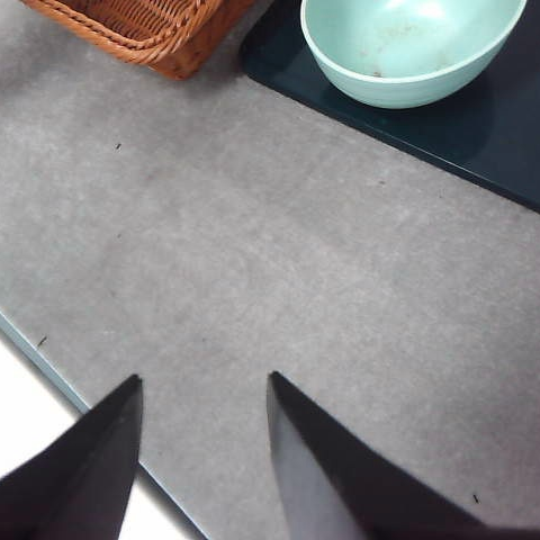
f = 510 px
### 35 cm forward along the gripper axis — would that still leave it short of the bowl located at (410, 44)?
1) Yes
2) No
2) No

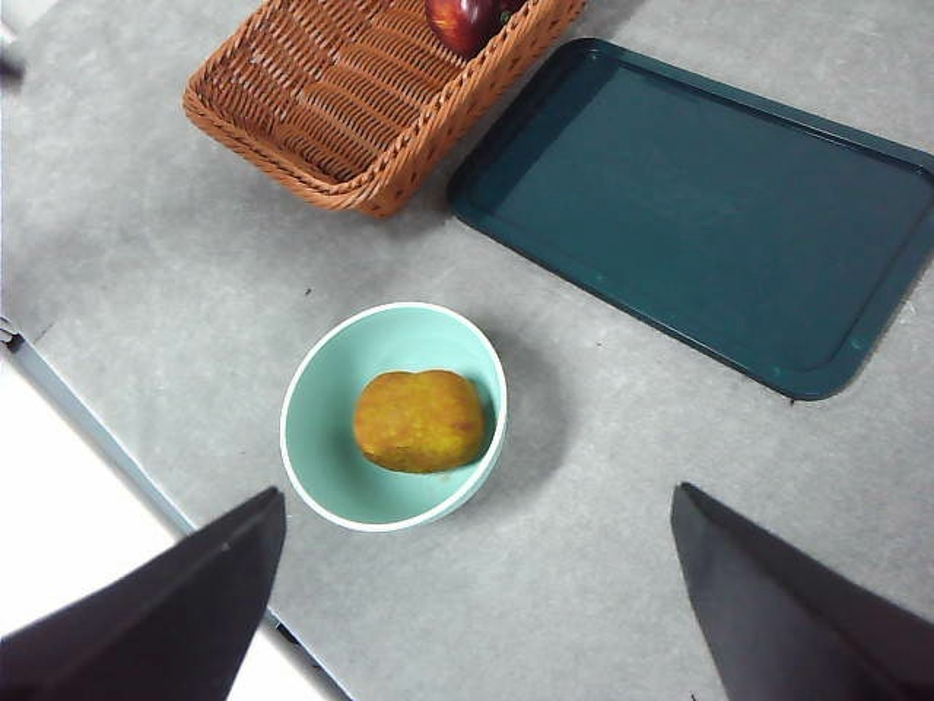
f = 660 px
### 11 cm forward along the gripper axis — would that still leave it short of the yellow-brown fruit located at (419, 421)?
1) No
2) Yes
2) Yes

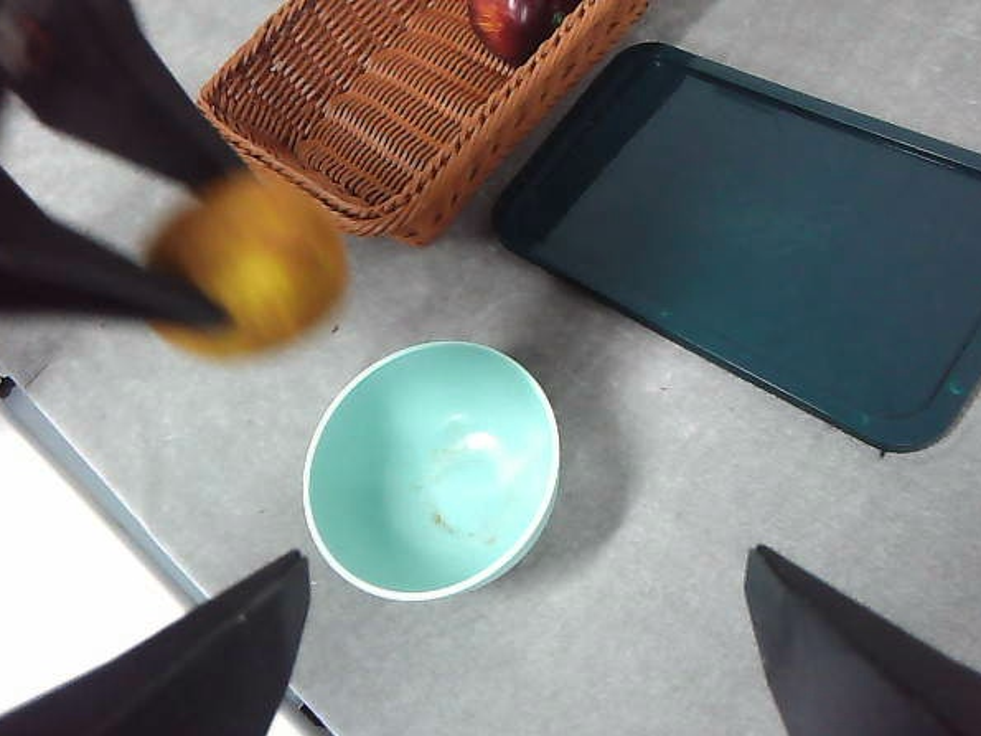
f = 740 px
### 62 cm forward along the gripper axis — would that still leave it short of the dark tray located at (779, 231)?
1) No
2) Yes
1) No

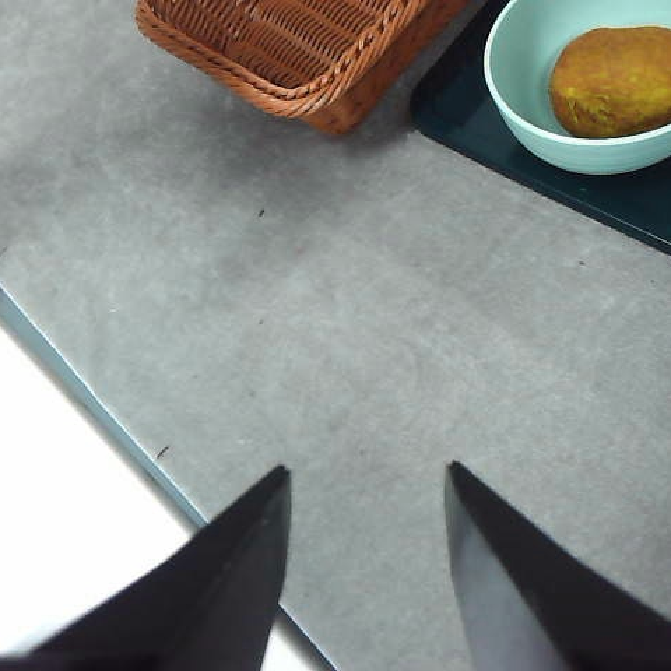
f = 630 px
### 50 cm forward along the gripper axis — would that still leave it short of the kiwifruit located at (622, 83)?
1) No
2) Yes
1) No

